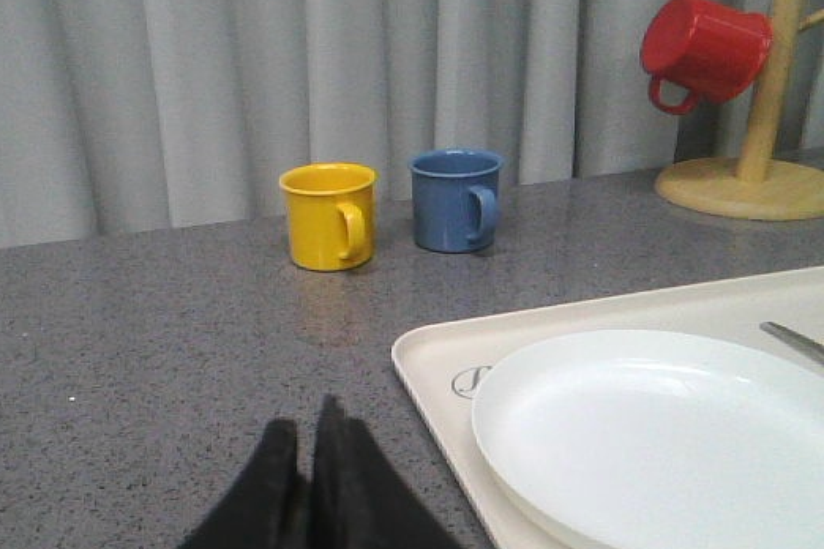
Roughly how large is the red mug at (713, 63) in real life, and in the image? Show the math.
Real size ≈ 9.4 cm
Edges: (642, 41), (756, 76)
Size in the image = √((756 - 642)² + (76 - 41)²) = 119 px
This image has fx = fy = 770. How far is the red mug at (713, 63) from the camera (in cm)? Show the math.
Depth = focal length · real size / size in the image = 770 · 9.4 / 119 = 60.8 cm
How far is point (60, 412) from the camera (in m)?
0.45
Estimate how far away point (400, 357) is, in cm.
46.8
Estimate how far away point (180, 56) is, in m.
0.67
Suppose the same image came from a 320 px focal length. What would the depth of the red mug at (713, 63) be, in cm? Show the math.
Depth = focal length · real size / size in the image = 320 · 9.4 / 119 = 25.3 cm
